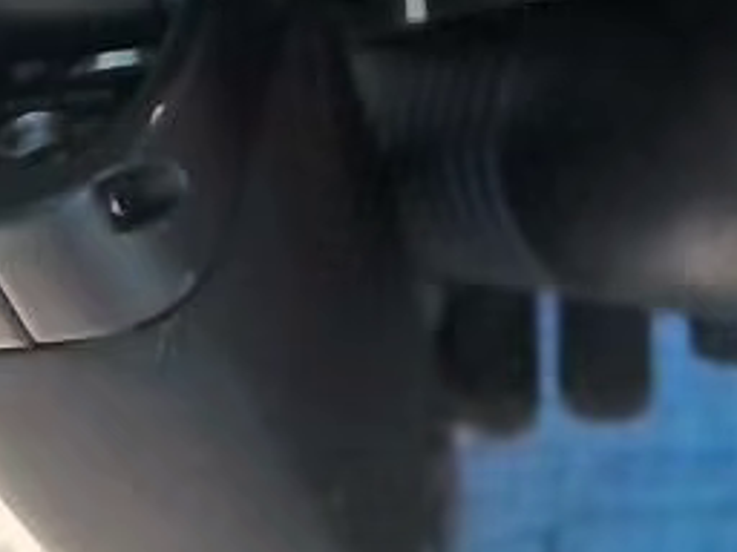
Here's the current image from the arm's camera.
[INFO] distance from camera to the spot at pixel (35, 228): 52 mm.
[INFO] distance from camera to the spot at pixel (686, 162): 62 mm.
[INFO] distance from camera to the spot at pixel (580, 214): 69 mm.
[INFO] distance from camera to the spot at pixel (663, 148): 63 mm.
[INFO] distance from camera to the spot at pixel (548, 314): 121 mm.
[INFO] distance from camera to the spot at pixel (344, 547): 71 mm.
